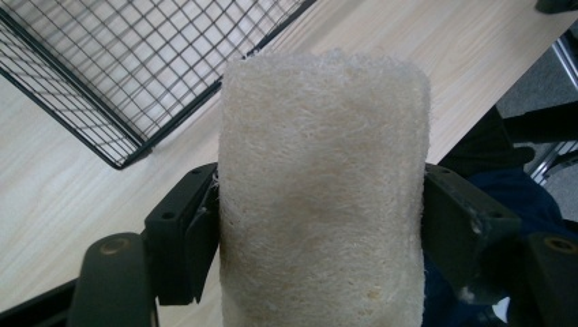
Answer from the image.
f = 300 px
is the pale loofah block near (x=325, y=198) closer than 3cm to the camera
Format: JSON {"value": false}
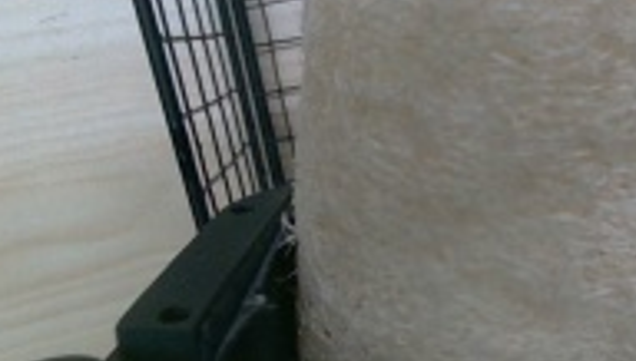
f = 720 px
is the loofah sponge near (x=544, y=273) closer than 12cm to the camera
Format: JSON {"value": true}
